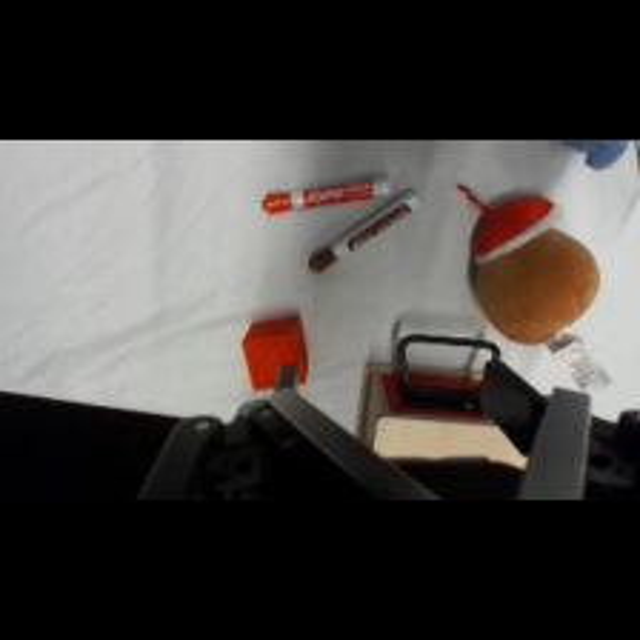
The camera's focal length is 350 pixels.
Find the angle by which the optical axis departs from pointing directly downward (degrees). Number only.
20
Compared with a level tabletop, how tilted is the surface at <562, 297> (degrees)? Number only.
8
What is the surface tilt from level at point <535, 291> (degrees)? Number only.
30
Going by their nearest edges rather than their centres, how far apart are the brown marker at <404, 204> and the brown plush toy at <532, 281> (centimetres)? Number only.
4
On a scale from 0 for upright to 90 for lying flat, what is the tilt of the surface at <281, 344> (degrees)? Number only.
85
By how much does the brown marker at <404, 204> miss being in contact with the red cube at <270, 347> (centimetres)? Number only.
5
